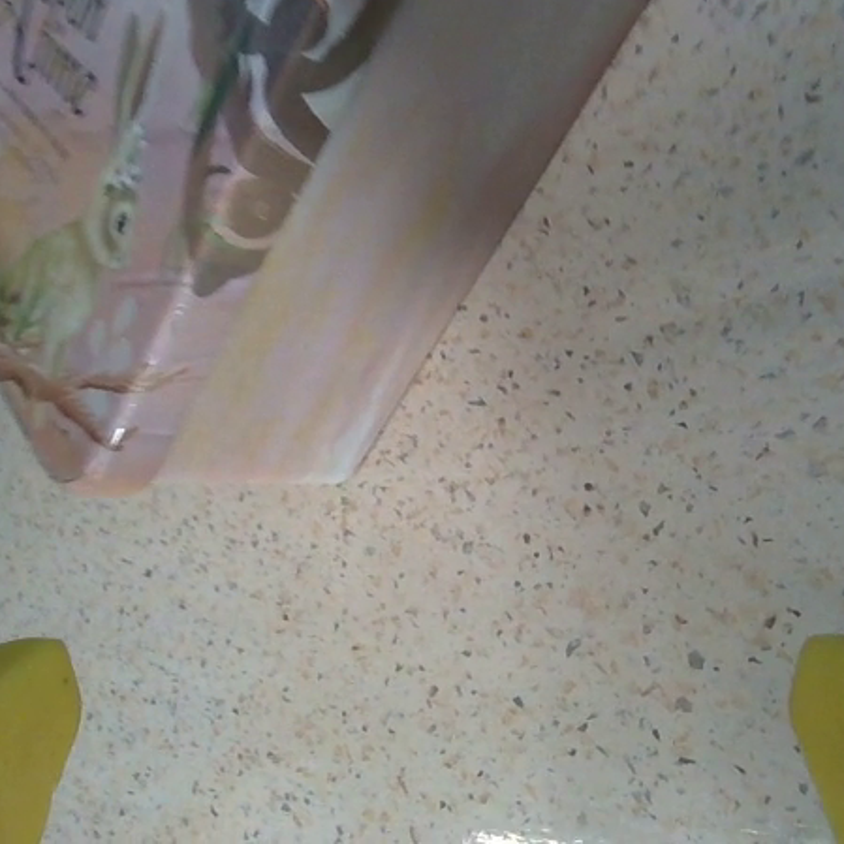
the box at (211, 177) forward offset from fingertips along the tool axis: 2.9 inches
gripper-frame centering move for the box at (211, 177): left: 1.6 inches / up: 1.9 inches
